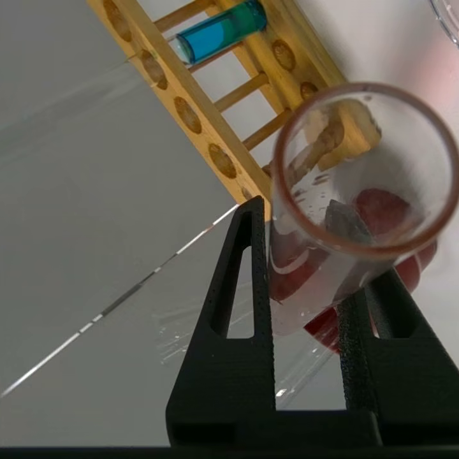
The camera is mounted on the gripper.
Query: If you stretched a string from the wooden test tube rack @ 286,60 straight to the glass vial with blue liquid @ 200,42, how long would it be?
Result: Straight line: 0.056 m.
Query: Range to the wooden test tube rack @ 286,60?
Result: Its depth is about 0.250 m.
